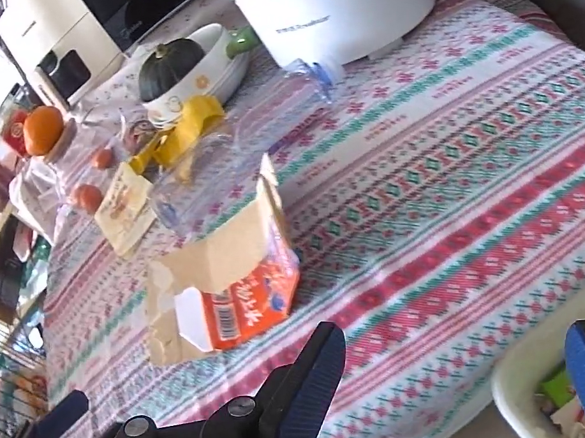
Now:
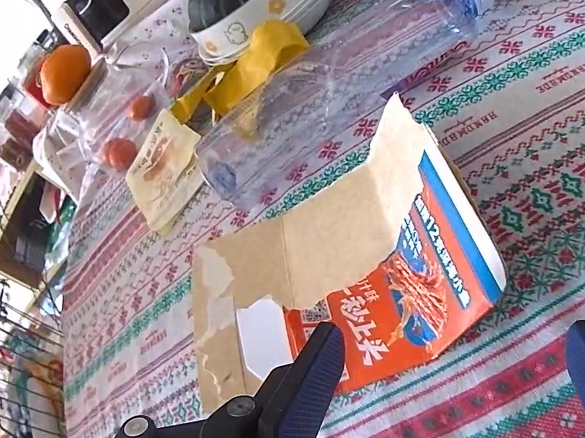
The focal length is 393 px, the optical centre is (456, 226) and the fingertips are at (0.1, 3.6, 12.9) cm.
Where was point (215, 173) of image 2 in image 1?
[162, 211]
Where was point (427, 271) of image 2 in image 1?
[281, 265]
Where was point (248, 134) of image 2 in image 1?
[184, 182]
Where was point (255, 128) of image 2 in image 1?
[189, 177]
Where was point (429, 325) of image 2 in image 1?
[283, 297]
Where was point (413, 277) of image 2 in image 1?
[276, 269]
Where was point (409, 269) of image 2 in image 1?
[274, 264]
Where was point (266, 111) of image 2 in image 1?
[196, 164]
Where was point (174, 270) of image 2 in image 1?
[135, 283]
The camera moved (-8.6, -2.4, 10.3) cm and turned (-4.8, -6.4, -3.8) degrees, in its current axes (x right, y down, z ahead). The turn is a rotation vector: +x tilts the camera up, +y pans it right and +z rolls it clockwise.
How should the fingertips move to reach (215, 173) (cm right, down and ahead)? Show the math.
Same point in image 1: (162, 211)
Lens distortion: too large to triangulate
Depth by eye ~ 21.4 cm
Right of the camera ~ -15.2 cm
Down from the camera ~ -3.3 cm
From the fingertips = (right, down, depth) - fingertips = (-15.2, -3.3, 21.4) - (0.1, 3.6, 12.9) = (-15.3, -6.9, 8.5) cm
If I closed now, would that point be between the fingertips? no
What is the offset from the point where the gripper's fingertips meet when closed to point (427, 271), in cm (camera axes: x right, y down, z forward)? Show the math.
Same point in image 1: (281, 265)
Lens distortion: too large to triangulate
Depth by eye ~ 16.9 cm
Right of the camera = (x - centre x) * depth / focal length = (427 - 456) * 16.9 / 393 = -1.2 cm
Down from the camera = (y - centre y) * depth / focal length = (271 - 226) * 16.9 / 393 = 1.9 cm
From the fingertips = (right, down, depth) - fingertips = (-1.2, 1.9, 16.9) - (0.1, 3.6, 12.9) = (-1.3, -1.7, 4.0) cm
If I closed now, would that point be between the fingertips? no
